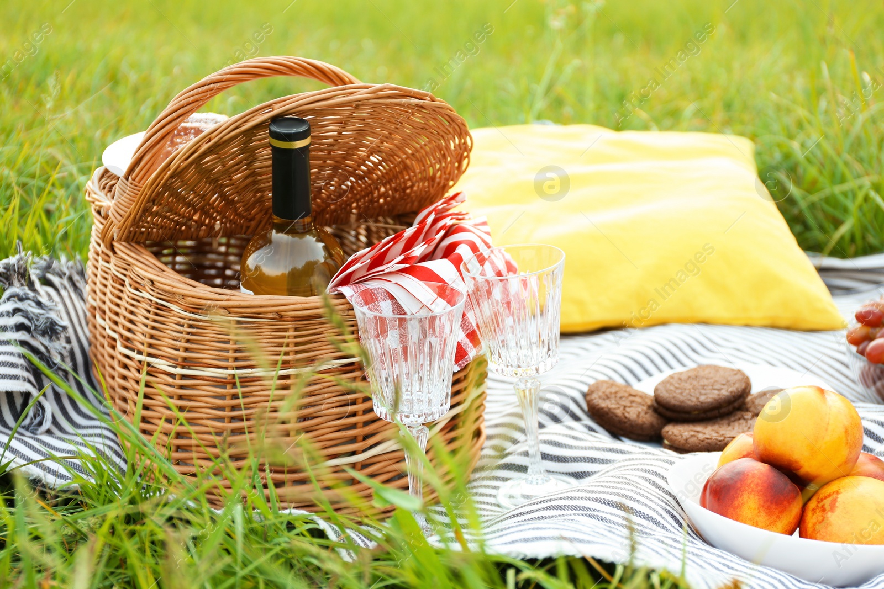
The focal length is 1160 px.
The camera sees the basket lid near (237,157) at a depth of 0.987 meters.
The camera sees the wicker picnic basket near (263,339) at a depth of 0.917 meters.
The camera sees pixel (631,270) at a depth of 1.348 meters.
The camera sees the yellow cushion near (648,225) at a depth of 1.378 meters.
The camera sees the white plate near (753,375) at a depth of 1.175 meters.
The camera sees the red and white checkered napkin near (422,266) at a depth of 0.957 meters.
